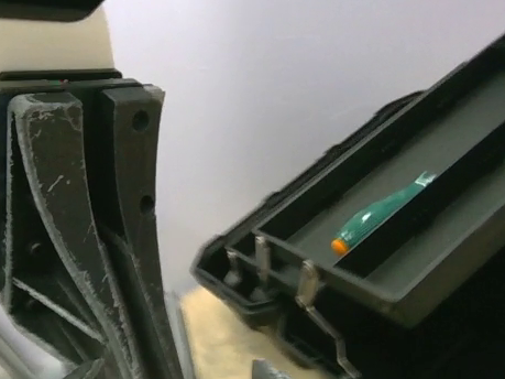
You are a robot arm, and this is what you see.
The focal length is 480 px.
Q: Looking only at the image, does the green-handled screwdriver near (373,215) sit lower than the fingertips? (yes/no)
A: No
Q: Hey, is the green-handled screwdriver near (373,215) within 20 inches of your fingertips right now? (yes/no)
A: Yes
